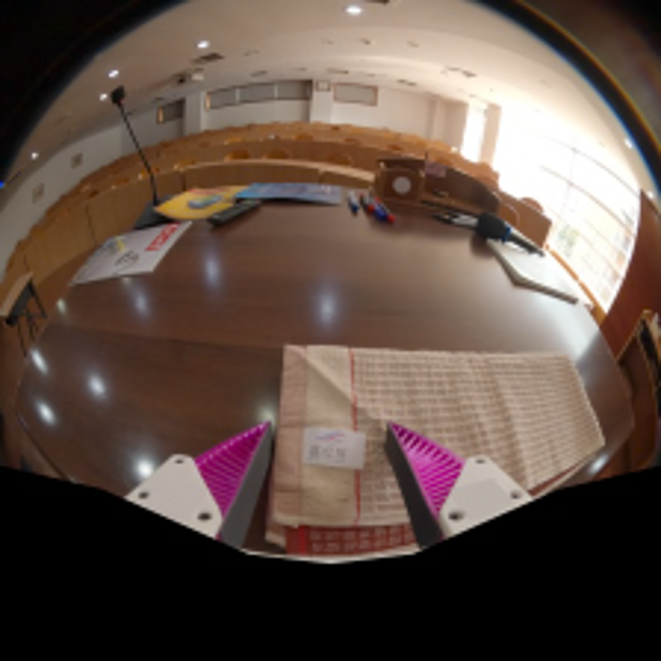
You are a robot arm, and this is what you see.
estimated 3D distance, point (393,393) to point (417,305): 147 millimeters
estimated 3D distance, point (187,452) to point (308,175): 2118 millimeters
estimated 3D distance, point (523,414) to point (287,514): 249 millimeters
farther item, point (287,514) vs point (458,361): point (458,361)
